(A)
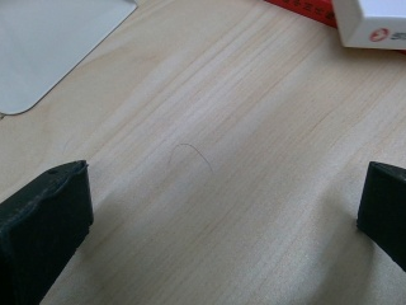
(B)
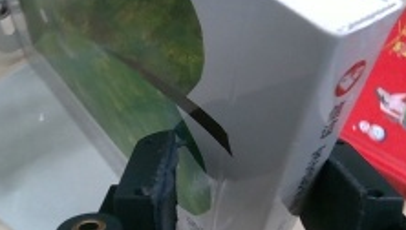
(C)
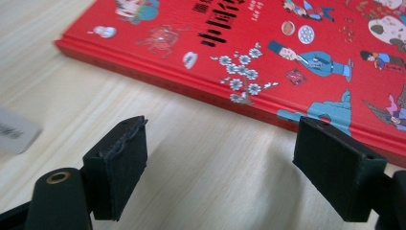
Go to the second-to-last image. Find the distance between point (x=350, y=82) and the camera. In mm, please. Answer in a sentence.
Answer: The estimated depth of point (x=350, y=82) from the camera is 66 mm.
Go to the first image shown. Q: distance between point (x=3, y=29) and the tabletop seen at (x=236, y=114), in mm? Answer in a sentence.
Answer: Measured point to point, point (x=3, y=29) and the tabletop seen at (x=236, y=114) are 127 mm apart.
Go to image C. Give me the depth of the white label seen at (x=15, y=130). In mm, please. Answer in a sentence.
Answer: The distance between the lens and the white label seen at (x=15, y=130) is 110 mm.
